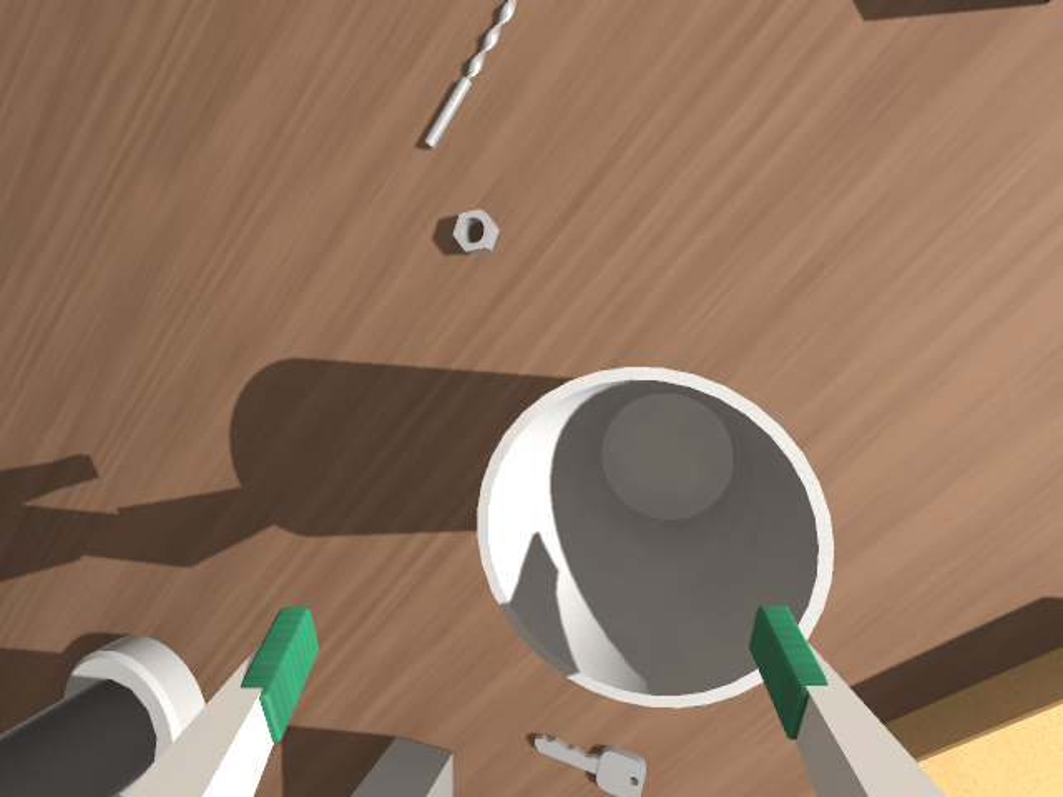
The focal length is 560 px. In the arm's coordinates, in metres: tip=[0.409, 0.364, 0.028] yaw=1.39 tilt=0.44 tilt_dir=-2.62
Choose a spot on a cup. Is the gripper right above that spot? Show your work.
Cup: pixel (651, 533)
Where the gripper would land: (616, 485)
Error right in the picture ≈ 0.016 m
Error up in the picture ≈ -0.014 m
Picture right, in the arm's axes = (cos(yaw), sin(yaw)) = (cos(1.39), sin(1.39)) = (0.180, 0.984)
Picture up, in the arm's axes = (-sin(yaw), cos(yaw)) = (-0.984, 0.180)
Move = error right × picture right + error up × picture up = 0.016 × (0.180, 0.984) + (-0.014) × (-0.984, 0.180) = (0.017, 0.013) m
New position = tip + move = (0.409, 0.364) + (0.017, 0.013) = (0.426, 0.377) m
Length of the move = √(0.017² + 0.013²) = 0.021 m
Lined up (within 0.02 m)? 0.021 ≥ 0.02, so no
